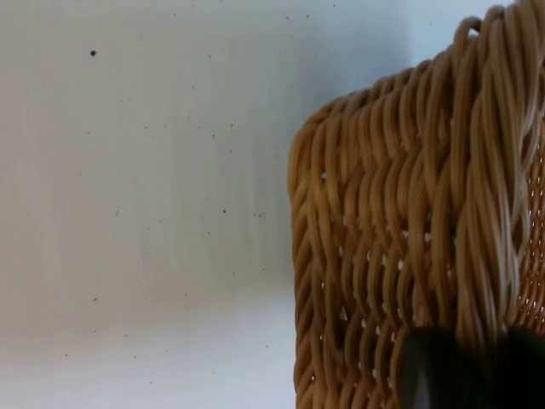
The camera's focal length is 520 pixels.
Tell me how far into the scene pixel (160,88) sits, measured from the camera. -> 26.0 centimeters, roughly.
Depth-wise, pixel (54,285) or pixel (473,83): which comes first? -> It's pixel (473,83).
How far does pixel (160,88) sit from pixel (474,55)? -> Approximately 17.6 centimeters.
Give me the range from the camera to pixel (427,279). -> The depth is 12.3 centimeters.
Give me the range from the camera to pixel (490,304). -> Roughly 11.0 centimeters.
